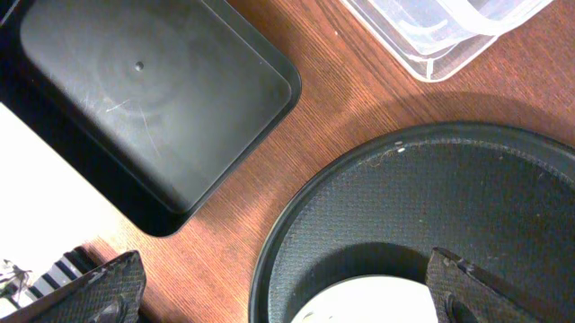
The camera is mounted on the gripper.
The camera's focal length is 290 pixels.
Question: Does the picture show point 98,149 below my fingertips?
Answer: No

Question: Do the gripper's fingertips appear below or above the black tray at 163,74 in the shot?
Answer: Below

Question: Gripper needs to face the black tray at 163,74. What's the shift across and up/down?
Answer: 11.6 centimetres to the left / 2.7 centimetres up

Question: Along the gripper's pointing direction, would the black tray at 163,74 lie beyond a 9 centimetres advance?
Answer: Yes

